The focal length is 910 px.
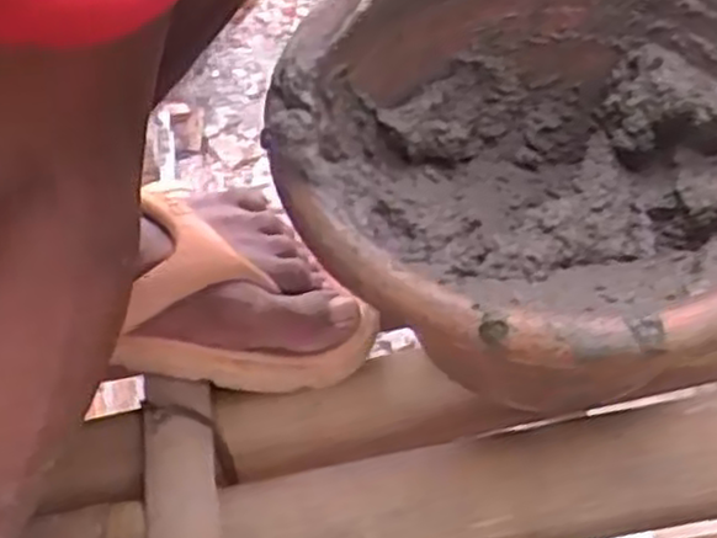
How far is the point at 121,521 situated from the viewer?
444 millimetres

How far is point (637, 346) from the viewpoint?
1.048 ft

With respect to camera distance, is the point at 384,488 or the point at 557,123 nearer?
the point at 384,488

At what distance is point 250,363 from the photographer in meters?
0.48

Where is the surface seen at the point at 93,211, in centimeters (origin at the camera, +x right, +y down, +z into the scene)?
(-8.8, -1.9, 30.4)

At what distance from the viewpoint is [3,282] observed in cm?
27.8

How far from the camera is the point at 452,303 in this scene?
0.34 metres

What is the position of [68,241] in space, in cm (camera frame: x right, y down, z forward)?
(-9.3, -0.9, 29.3)

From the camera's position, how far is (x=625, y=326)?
32.0cm

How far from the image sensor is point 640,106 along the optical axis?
47.9cm

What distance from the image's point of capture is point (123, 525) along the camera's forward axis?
44.3 centimetres

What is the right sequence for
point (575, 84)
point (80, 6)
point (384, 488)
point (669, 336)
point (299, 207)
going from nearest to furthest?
1. point (80, 6)
2. point (669, 336)
3. point (299, 207)
4. point (384, 488)
5. point (575, 84)

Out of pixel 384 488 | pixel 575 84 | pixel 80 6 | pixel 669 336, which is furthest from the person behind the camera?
pixel 575 84

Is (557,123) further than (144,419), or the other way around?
(557,123)

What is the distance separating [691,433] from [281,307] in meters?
0.22

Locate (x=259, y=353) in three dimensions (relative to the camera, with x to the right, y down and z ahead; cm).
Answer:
(-5.2, 4.5, 47.5)

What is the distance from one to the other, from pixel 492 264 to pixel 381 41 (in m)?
0.12

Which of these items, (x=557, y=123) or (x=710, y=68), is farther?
(x=557, y=123)

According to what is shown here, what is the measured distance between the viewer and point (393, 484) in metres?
0.45

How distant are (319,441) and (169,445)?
0.08 m

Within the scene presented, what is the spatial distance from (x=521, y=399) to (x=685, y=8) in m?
0.21

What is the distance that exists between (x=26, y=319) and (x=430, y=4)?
0.28m

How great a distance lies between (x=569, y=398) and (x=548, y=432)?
21 millimetres
